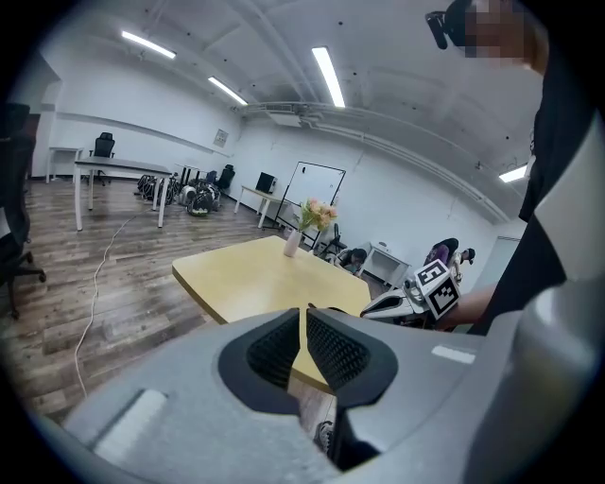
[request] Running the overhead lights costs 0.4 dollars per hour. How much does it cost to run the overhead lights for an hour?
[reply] It costs 0.4 dollars per hour.
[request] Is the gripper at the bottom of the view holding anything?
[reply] No, nothing
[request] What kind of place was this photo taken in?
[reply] A large office-like room
[request] What's the depth of the whiteboard at pixel (318, 185) in this frame? Round it.
[reply] Roughly 2.7 meters
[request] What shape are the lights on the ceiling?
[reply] They are long, narrow strips.
